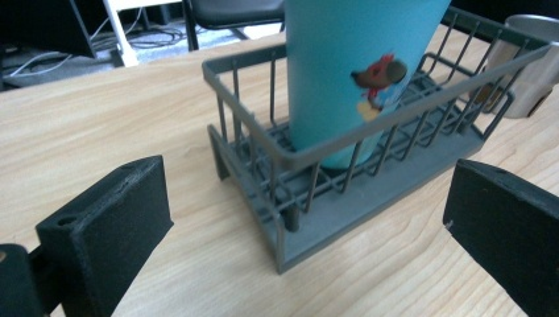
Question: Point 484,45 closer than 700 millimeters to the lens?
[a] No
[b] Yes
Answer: [b]

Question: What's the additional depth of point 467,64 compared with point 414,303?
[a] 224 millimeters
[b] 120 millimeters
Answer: [a]

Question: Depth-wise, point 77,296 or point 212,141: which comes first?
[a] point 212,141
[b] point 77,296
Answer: [b]

